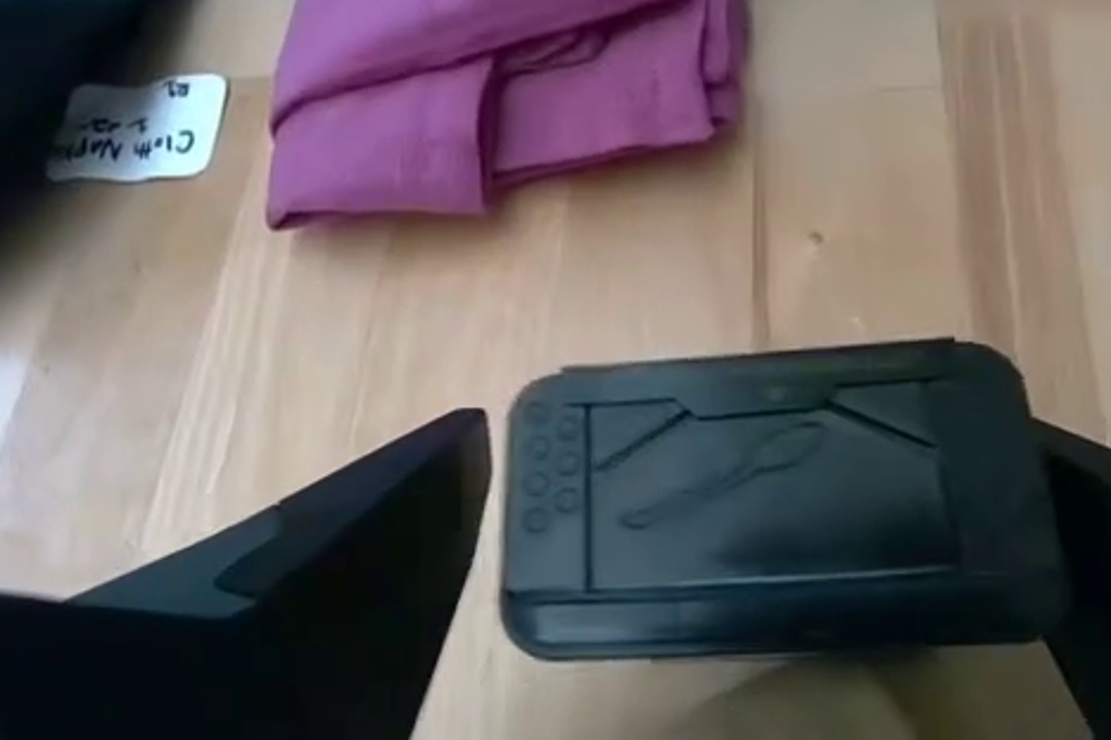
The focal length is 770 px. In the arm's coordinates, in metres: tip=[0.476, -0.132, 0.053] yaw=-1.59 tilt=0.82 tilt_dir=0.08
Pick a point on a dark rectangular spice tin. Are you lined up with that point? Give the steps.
Dark rectangular spice tin: at (775, 496)
Going straight down, the gripper lands at: (727, 454)
Gap right in the image: about 0.005 m
Gap up in the image: about -0.013 m
Image right, in the arm's axes = (cos(yaw), sin(yaw)) = (cos(-1.59), sin(-1.59)) = (-0.019, -1.000)
Image up, in the arm's axes = (-sin(yaw), cos(yaw)) = (1.000, -0.019)
Move = gap right * image right + gap up * image up = 0.005 * (-0.019, -1.000) + (-0.013) * (1.000, -0.019) = (-0.013, -0.005) m
Target = tip + move = (0.476, -0.132) + (-0.013, -0.005) = (0.463, -0.137) m
Length of the move = sqrt((-0.013)^2 + (-0.005)^2) = 0.014 m
Lined up (within 0.02 m)? 0.014 < 0.02, so yes
